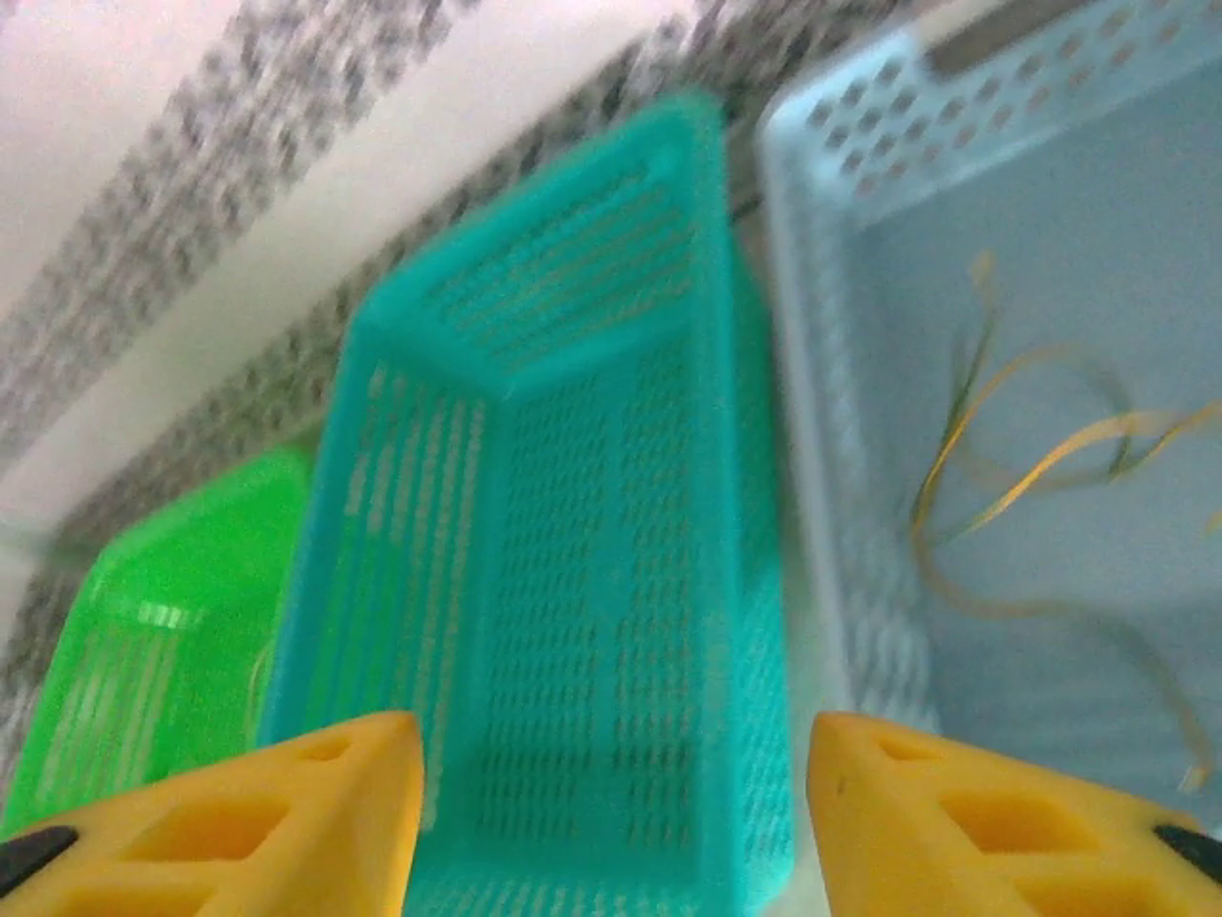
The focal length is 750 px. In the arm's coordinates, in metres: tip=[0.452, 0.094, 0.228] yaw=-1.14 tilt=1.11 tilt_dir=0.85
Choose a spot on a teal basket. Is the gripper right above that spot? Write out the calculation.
Teal basket: pixel (554, 574)
Where the gripper would land: (1042, 826)
Gap right in the picture ~ -0.212 m
Gap up in the picture ~ 0.136 m
Picture right, in the arm's axes = (cos(yaw), sin(yaw)) = (cos(-1.14), sin(-1.14)) = (0.418, -0.909)
Picture up, in the arm's axes = (-sin(yaw), cos(yaw)) = (0.909, 0.418)
Move = gap right * picture right + gap up * picture up = -0.212 * (0.418, -0.909) + 0.136 * (0.909, 0.418) = (0.035, 0.250) m
New position = tip + move = (0.452, 0.094) + (0.035, 0.250) = (0.487, 0.344) m
Length of the move = sqrt(0.035**2 + 0.250**2) = 0.252 m
Lined up (within 0.02 m)? 0.252 >= 0.02, so no
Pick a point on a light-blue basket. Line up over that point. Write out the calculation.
Light-blue basket: pixel (1127, 230)
Where the gripper would land: (1042, 826)
Gap right in the picture ~ 0.084 m
Gap up in the picture ~ 0.202 m
Picture right, in the arm's axes = (cos(yaw), sin(yaw)) = (cos(-1.14), sin(-1.14)) = (0.418, -0.909)
Picture up, in the arm's axes = (-sin(yaw), cos(yaw)) = (0.909, 0.418)
Move = gap right * picture right + gap up * picture up = 0.084 * (0.418, -0.909) + 0.202 * (0.909, 0.418) = (0.219, 0.008) m
New position = tip + move = (0.452, 0.094) + (0.219, 0.008) = (0.671, 0.102) m
Length of the move = sqrt(0.219**2 + 0.008**2) = 0.219 m
Lined up already (within 0.02 m)? 0.219 >= 0.02, so no
